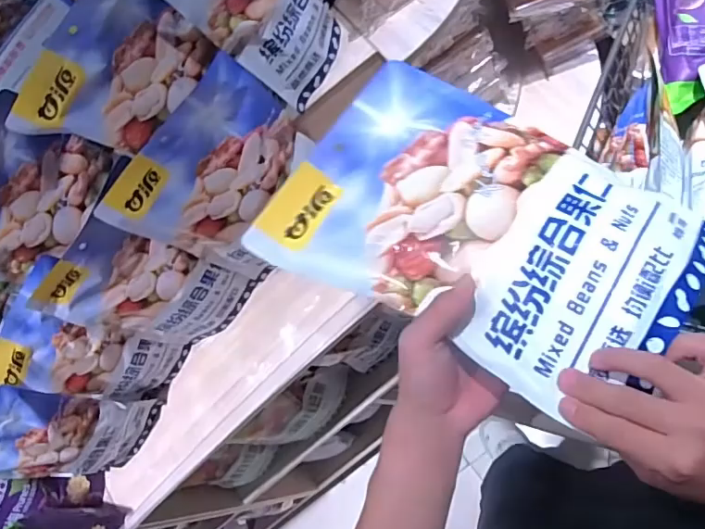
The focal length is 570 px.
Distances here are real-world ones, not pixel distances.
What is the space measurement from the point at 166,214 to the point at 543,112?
645mm

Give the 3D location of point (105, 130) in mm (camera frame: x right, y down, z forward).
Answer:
(-247, -135, 516)

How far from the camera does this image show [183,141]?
56.9 centimetres

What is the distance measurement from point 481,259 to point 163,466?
2.220 feet

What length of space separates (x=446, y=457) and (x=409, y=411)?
0.043 m

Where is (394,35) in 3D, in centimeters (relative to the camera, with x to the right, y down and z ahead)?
(4.0, -28.0, 65.7)

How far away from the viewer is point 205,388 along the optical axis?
2.705ft

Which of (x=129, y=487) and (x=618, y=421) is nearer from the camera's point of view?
(x=618, y=421)

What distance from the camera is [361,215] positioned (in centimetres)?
42.5

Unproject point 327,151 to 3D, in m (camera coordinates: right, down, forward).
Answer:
(-0.022, -0.093, 0.466)

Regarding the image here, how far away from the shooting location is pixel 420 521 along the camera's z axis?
14.55 inches

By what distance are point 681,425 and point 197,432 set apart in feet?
2.352

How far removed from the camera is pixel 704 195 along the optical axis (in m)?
0.547

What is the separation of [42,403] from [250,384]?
1.006 feet

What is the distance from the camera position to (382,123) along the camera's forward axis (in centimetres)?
47.5

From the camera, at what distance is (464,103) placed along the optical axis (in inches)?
18.28

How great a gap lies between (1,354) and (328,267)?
0.468 meters

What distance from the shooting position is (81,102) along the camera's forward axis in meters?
0.487

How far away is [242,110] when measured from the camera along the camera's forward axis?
593mm
